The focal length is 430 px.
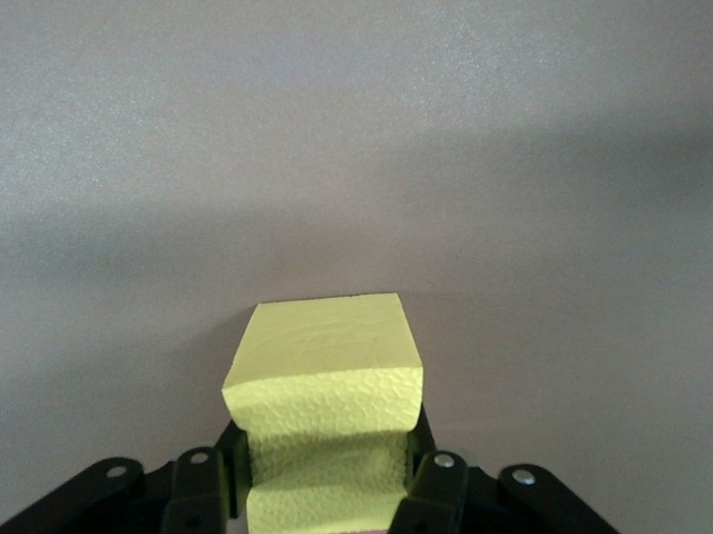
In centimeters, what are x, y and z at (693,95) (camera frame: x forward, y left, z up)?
(16.8, -13.1, 7.0)

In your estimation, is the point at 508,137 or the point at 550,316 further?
the point at 550,316

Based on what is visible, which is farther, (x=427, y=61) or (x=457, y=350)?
(x=457, y=350)

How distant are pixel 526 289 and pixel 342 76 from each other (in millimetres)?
116

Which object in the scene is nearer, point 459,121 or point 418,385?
point 418,385

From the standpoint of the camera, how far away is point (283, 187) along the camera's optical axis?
0.170m

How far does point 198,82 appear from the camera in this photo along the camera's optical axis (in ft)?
0.520

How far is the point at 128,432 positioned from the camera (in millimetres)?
195

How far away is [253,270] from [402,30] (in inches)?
4.27

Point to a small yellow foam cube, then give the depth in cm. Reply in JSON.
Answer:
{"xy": [324, 405], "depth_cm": 12.9}

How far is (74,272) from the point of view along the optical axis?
17.4cm

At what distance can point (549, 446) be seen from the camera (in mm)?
209

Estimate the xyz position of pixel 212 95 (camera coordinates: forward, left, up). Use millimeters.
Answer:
(160, 55, 66)

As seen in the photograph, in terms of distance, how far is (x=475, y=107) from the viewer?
16.6cm

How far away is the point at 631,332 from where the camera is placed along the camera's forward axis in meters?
0.195

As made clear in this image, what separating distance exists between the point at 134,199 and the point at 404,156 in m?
0.107

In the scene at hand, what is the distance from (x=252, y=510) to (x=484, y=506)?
0.246ft

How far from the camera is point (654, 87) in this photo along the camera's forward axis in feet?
0.548
